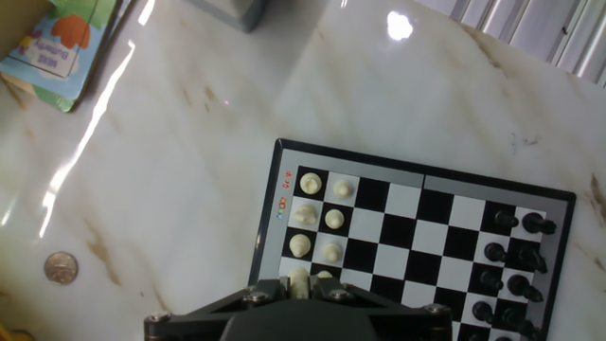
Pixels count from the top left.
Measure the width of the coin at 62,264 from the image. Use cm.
2.5cm
